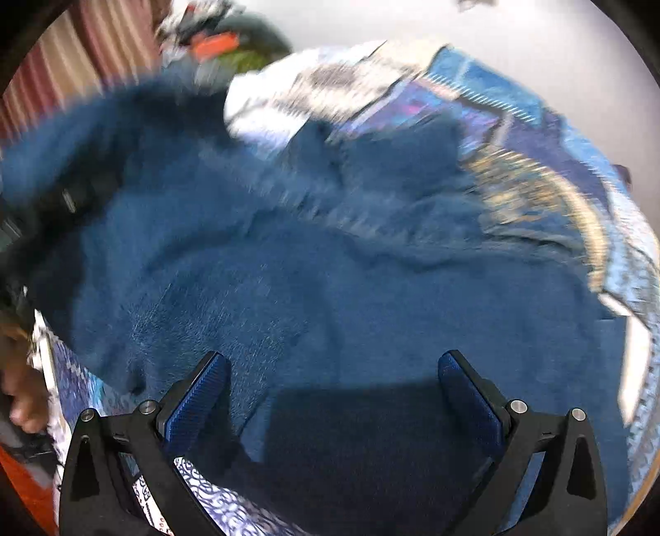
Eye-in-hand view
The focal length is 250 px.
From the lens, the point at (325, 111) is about 34 centimeters away.
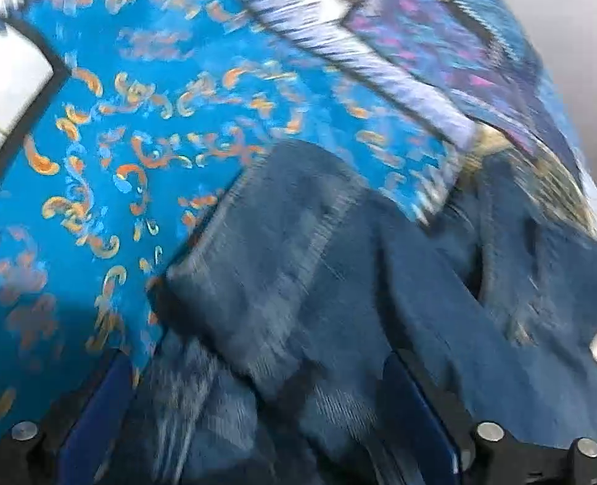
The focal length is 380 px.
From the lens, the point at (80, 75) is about 12 centimeters away.
